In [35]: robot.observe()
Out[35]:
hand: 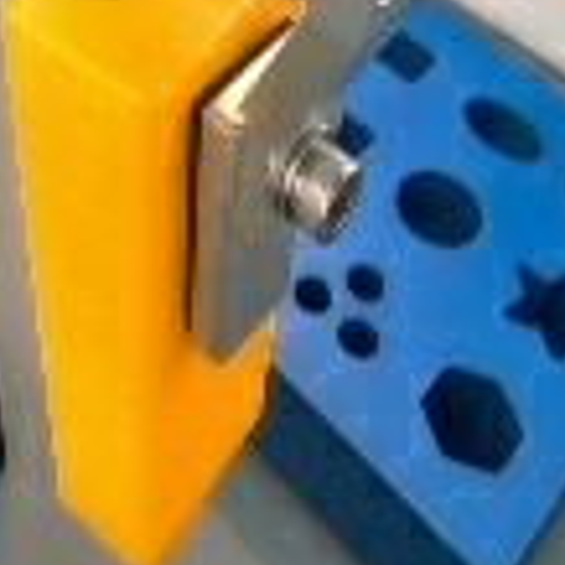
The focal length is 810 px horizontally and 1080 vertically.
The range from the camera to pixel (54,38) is 121 mm.
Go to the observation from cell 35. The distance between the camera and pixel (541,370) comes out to 381 mm.
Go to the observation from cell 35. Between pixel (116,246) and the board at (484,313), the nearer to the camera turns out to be pixel (116,246).
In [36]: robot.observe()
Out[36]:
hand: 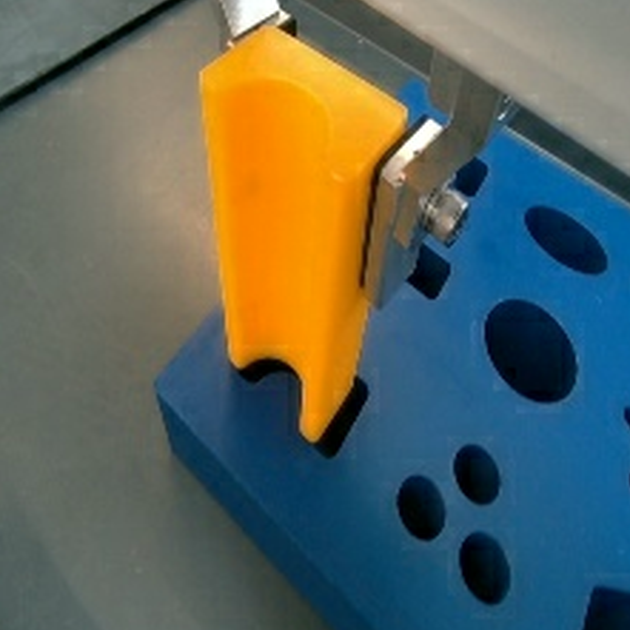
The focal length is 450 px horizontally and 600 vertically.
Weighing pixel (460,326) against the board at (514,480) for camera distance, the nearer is the board at (514,480).
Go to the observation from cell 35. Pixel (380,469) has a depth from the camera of 339 mm.
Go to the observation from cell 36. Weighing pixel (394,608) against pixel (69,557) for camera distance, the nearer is pixel (394,608).
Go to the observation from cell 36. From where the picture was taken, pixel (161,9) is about 394 mm away.
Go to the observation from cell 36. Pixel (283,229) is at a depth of 145 mm.
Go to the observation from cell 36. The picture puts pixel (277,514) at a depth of 164 mm.
